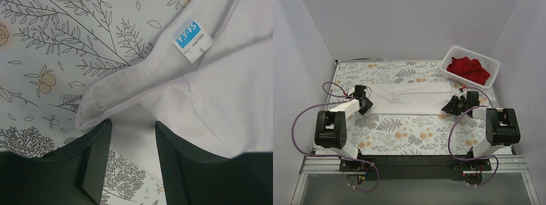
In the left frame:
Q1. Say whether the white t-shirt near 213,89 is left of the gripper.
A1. no

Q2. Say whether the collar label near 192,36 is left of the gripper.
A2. no

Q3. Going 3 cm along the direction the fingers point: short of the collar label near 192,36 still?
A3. yes

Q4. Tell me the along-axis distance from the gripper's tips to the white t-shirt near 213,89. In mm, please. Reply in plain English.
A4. The fingertips would draw even with the white t-shirt near 213,89 after a forward move of 31 mm.

